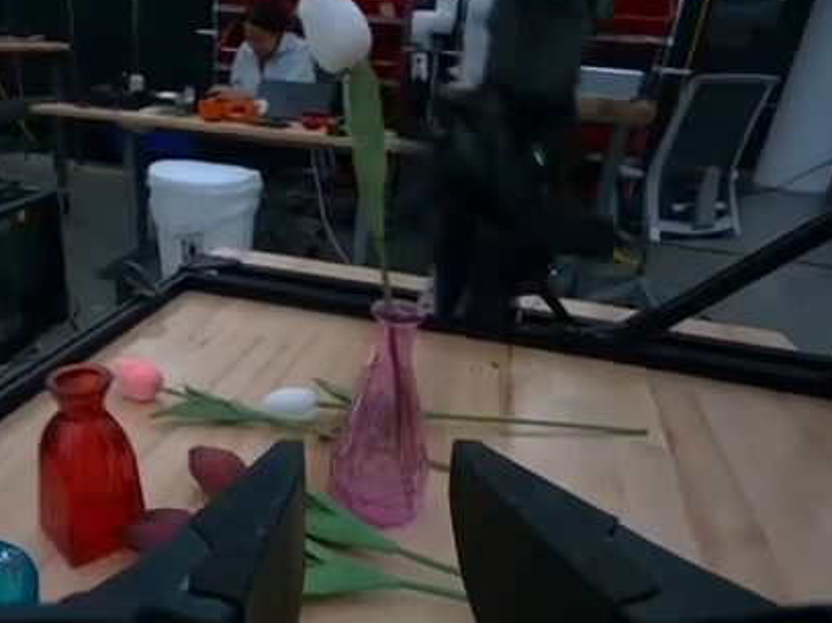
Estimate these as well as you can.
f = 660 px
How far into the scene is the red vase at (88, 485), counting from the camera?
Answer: 15.3 inches
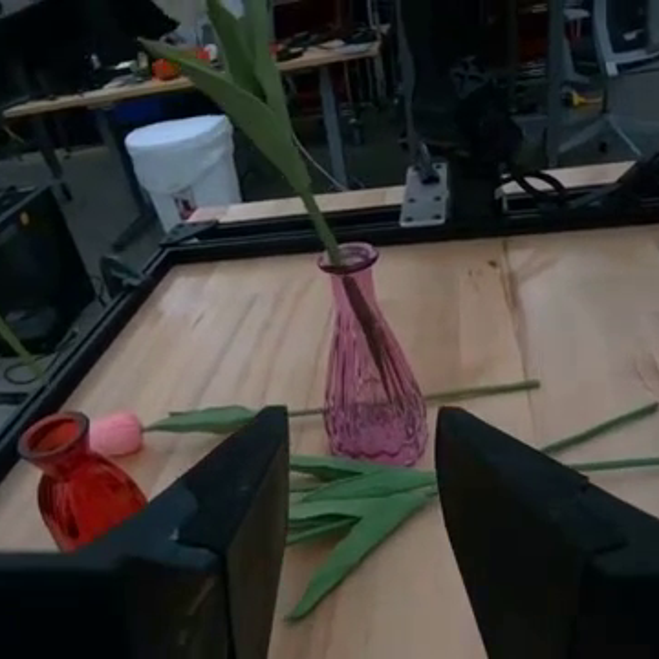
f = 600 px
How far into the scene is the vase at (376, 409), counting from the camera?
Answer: 14.3 inches
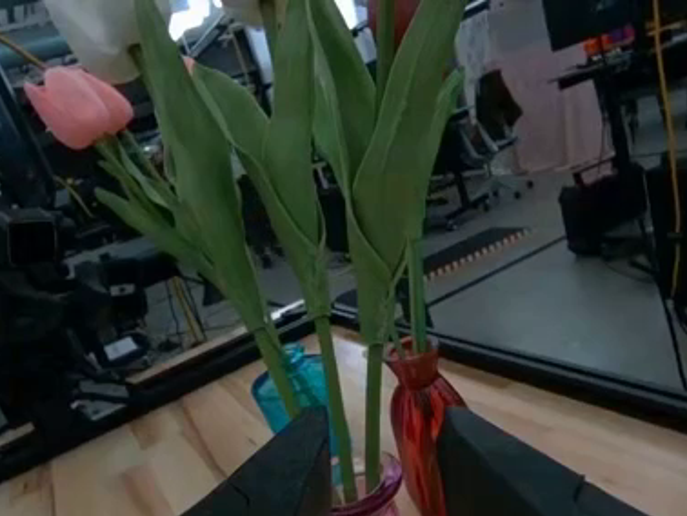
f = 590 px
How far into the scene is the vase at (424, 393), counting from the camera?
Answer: 14.0 inches
